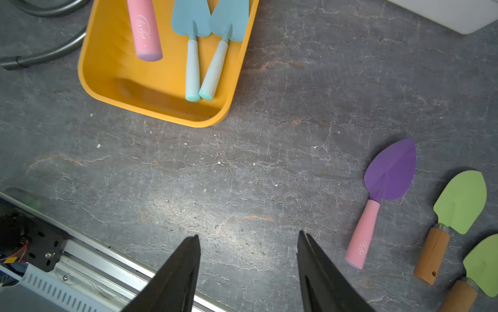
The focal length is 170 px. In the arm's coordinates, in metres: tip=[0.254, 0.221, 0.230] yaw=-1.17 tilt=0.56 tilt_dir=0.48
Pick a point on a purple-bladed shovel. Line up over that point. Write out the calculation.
Purple-bladed shovel: pixel (389, 173)
Spot straight below the gripper: (252, 194)
Gap right in the image: about 0.234 m
Gap up in the image: about 0.037 m
Image right, in the arm's axes = (cos(yaw), sin(yaw)) = (cos(-1.17), sin(-1.17)) = (0.390, -0.921)
Image up, in the arm's axes = (-sin(yaw), cos(yaw)) = (0.921, 0.390)
Move = gap right * image right + gap up * image up = 0.234 * (0.390, -0.921) + 0.037 * (0.921, 0.390) = (0.125, -0.201) m
Goal = tip + move = (0.254, 0.221) + (0.125, -0.201) = (0.379, 0.020) m
Length of the move = sqrt(0.125^2 + (-0.201)^2) = 0.237 m
Lined up already (within 0.02 m)? 0.237 >= 0.02, so no
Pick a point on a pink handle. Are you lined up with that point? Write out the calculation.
Pink handle: pixel (357, 251)
Spot straight below the gripper: (252, 194)
Gap right in the image: about 0.162 m
Gap up in the image: about -0.074 m
Image right, in the arm's axes = (cos(yaw), sin(yaw)) = (cos(-1.17), sin(-1.17)) = (0.390, -0.921)
Image up, in the arm's axes = (-sin(yaw), cos(yaw)) = (0.921, 0.390)
Move = gap right * image right + gap up * image up = 0.162 * (0.390, -0.921) + (-0.074) * (0.921, 0.390) = (-0.005, -0.178) m
Goal = tip + move = (0.254, 0.221) + (-0.005, -0.178) = (0.249, 0.043) m
Length of the move = sqrt((-0.005)^2 + (-0.178)^2) = 0.178 m
Lined up (within 0.02 m)? 0.178 >= 0.02, so no
